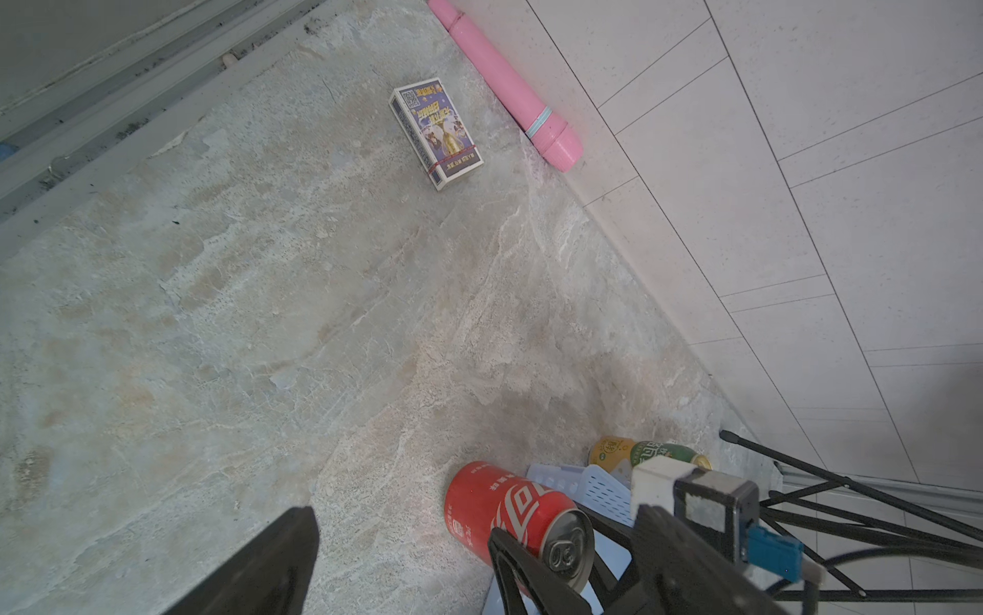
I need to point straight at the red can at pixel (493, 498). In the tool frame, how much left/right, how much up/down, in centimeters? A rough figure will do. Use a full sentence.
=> To line the gripper up with the red can at pixel (493, 498) in its own frame, it should move 1 cm to the right and 13 cm down.
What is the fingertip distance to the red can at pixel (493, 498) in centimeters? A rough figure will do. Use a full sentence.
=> The red can sits 17 cm from the gripper's fingertips.
